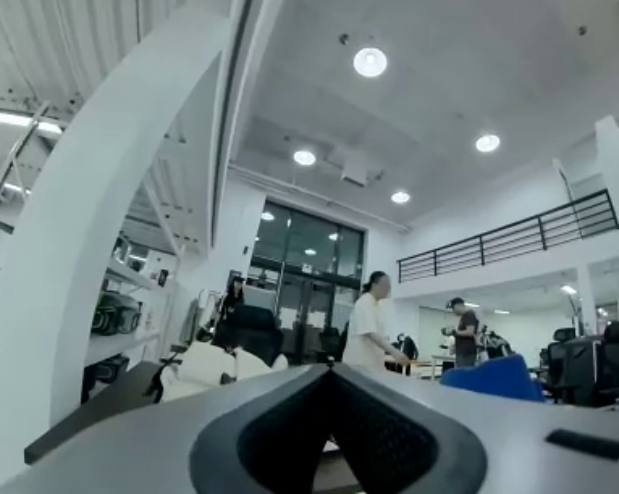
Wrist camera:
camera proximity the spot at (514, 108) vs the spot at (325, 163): the spot at (514, 108)
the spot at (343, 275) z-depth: 24.1 feet
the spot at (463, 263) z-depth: 18.1 feet
